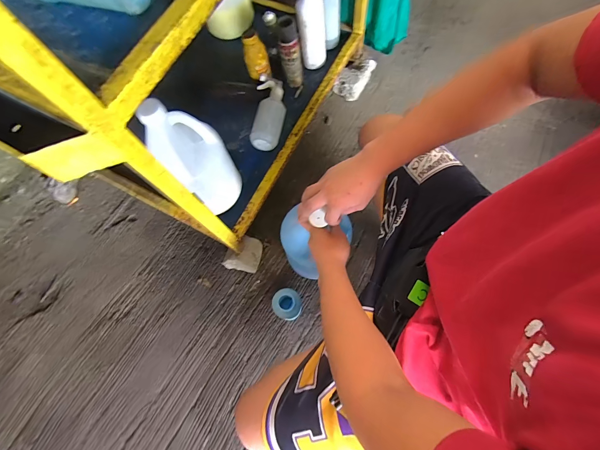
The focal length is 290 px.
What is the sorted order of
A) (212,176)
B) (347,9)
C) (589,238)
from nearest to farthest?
(589,238), (212,176), (347,9)

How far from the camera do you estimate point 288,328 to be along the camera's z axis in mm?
715

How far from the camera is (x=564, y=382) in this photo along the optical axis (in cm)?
16.1

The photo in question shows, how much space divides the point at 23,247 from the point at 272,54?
0.881 meters

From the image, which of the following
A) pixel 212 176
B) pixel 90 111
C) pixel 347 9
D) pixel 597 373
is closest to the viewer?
pixel 597 373

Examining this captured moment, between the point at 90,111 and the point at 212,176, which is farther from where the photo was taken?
the point at 212,176

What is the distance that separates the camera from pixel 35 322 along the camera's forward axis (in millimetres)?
725

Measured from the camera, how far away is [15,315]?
0.737m

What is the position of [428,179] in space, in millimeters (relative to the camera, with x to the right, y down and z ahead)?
(219, -78, 487)

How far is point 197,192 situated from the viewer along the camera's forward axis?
1.944 feet

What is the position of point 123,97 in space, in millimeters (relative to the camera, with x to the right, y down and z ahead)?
(-168, -121, 272)

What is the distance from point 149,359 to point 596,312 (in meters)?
0.800

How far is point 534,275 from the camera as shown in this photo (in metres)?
0.233

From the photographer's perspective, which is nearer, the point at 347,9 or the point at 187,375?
the point at 187,375

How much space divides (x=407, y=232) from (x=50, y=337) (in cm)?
87.3

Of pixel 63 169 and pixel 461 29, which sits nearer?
pixel 63 169

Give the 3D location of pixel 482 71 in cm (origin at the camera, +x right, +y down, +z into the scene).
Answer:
(20.6, -17.3, 32.4)

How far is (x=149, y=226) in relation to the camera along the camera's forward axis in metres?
0.818

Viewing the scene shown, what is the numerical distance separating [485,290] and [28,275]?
1040mm

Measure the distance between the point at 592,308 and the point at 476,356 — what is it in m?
0.128

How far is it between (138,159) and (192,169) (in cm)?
24.1

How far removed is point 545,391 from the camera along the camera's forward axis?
0.172m

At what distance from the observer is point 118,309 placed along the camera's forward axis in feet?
2.408
